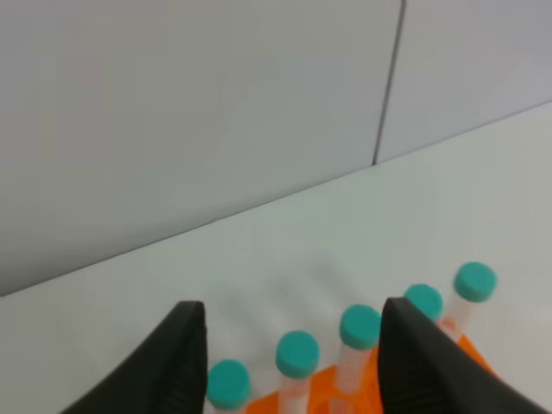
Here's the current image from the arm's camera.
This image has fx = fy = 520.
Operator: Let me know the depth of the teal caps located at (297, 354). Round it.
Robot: Maybe 24 centimeters.
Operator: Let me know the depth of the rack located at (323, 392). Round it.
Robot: Maybe 30 centimeters.
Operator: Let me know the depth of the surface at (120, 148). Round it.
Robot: Maybe 37 centimeters.
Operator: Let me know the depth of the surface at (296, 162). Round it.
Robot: Maybe 47 centimeters.
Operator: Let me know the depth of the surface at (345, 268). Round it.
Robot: Maybe 43 centimeters.
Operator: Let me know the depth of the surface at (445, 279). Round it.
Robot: Maybe 42 centimeters.
